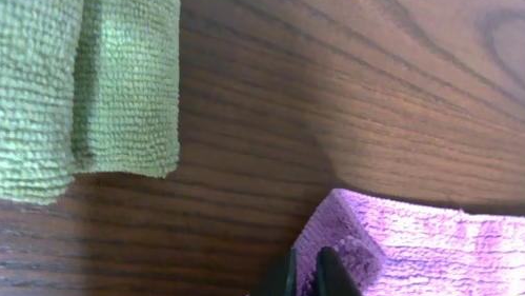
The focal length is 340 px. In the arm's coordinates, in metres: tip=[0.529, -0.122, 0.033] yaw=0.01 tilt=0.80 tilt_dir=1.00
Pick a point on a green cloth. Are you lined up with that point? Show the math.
Green cloth: at (73, 12)
Going straight down, the gripper lands at: (249, 249)
Offset right in the image: about -0.059 m
Offset up in the image: about 0.056 m
Image right, in the arm's axes = (cos(yaw), sin(yaw)) = (cos(0.01), sin(0.01)) = (1.000, 0.010)
Image up, in the arm's axes = (-sin(yaw), cos(yaw)) = (-0.010, 1.000)
Move = offset right * image right + offset up * image up = -0.059 * (1.000, 0.010) + 0.056 * (-0.010, 1.000) = (-0.060, 0.055) m
Target = tip + move = (0.529, -0.122) + (-0.060, 0.055) = (0.469, -0.067) m
Length of the move = sqrt((-0.060)^2 + 0.055^2) = 0.081 m
Lined up (within 0.02 m)? 0.081 >= 0.02, so no
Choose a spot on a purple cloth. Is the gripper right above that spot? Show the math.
Purple cloth: at (453, 270)
Going straight down, the gripper lands at: (249, 249)
Offset right in the image: about 0.101 m
Offset up in the image: about -0.014 m
Image right, in the arm's axes = (cos(yaw), sin(yaw)) = (cos(0.01), sin(0.01)) = (1.000, 0.010)
Image up, in the arm's axes = (-sin(yaw), cos(yaw)) = (-0.010, 1.000)
Move = offset right * image right + offset up * image up = 0.101 * (1.000, 0.010) + (-0.014) * (-0.010, 1.000) = (0.101, -0.013) m
Target = tip + move = (0.529, -0.122) + (0.101, -0.013) = (0.630, -0.135) m
Length of the move = sqrt(0.101^2 + (-0.013)^2) = 0.102 m
Lined up (within 0.02 m)? 0.102 >= 0.02, so no
